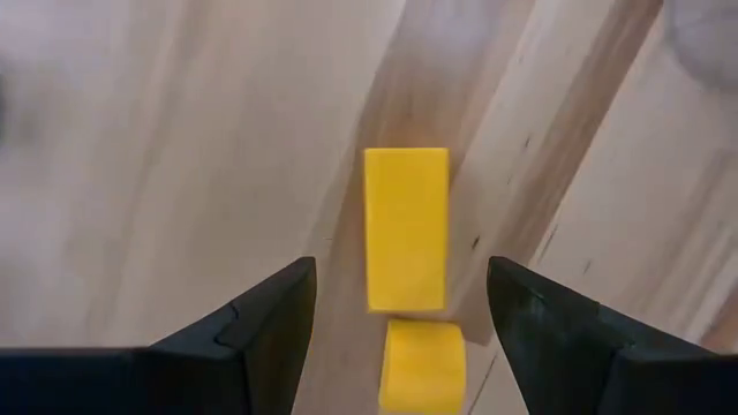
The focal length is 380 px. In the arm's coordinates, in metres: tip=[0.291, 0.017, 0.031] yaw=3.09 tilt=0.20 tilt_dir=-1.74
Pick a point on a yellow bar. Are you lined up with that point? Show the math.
Yellow bar: at (407, 227)
Where the gripper would land: (398, 253)
Offset right in the picture ≈ 0.002 m
Offset up in the picture ≈ 0.010 m
Picture right, in the arm's axes = (cos(yaw), sin(yaw)) = (cos(3.09), sin(3.09)) = (-0.999, 0.052)
Picture up, in the arm's axes = (-sin(yaw), cos(yaw)) = (-0.052, -0.999)
Move = offset right × picture right + offset up × picture up = 0.002 × (-0.999, 0.052) + 0.010 × (-0.052, -0.999) = (-0.003, -0.010) m
Target = tip + move = (0.291, 0.017) + (-0.003, -0.010) = (0.288, 0.007) m
Distance to move = √((-0.003)² + (-0.010)²) = 0.010 m
Lined up (within 0.02 m)? 0.010 < 0.02, so yes
